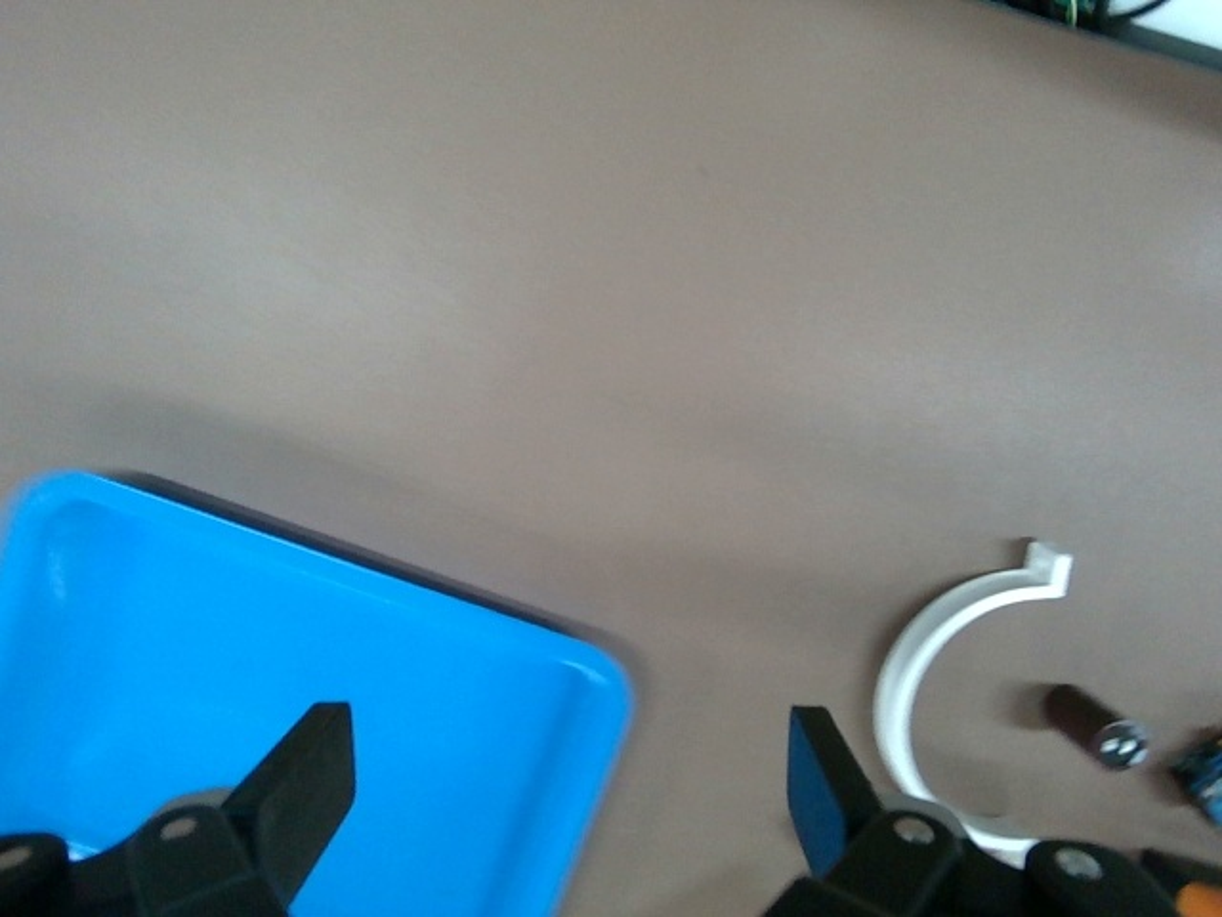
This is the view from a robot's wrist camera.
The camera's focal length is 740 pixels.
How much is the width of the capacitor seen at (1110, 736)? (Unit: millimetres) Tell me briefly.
26 millimetres, roughly.
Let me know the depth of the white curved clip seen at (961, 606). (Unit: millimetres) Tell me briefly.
Depth: 405 millimetres.
